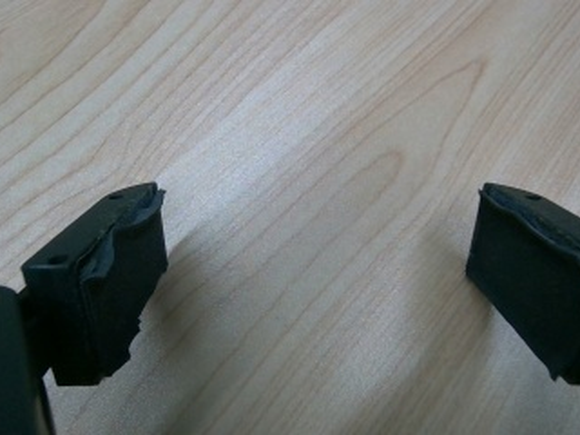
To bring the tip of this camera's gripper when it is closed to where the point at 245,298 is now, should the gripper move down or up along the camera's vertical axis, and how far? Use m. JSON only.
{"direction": "down", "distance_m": 0.018}

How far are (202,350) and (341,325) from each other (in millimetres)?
34

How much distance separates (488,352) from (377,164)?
0.056 m

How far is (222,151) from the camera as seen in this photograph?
11.5 centimetres

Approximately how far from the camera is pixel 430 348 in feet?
0.305

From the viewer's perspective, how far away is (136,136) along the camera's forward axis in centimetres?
11.7

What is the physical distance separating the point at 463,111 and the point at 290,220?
0.212 feet

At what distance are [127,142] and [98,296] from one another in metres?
0.064

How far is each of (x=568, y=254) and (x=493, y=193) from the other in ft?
0.072

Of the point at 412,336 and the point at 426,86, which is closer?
the point at 412,336

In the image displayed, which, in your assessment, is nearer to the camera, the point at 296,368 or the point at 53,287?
the point at 53,287

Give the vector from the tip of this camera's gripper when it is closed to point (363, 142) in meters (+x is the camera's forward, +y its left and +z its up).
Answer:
(0.005, -0.012, 0.024)

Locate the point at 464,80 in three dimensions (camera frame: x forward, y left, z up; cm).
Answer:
(12.6, -5.6, 4.4)

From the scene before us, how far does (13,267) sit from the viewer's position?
0.100 meters

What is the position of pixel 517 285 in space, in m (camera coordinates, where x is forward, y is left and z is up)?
(0.075, -0.044, -0.013)

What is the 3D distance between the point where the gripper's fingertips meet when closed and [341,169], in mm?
17

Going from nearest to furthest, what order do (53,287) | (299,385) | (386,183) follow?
(53,287)
(299,385)
(386,183)

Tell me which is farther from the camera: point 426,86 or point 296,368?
point 426,86

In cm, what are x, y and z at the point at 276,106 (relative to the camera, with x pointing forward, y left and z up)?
(12.1, 0.4, 3.4)

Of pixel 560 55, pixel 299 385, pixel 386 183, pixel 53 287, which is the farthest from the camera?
pixel 560 55

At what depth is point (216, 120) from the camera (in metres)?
0.119

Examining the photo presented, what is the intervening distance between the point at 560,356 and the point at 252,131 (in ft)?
0.299

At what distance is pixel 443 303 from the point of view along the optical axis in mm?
97

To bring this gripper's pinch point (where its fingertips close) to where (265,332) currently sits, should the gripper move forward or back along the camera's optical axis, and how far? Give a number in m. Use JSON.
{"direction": "back", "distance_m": 0.017}

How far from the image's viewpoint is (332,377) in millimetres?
90

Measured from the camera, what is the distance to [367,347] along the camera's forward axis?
93 mm

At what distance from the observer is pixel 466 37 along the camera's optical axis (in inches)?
5.27
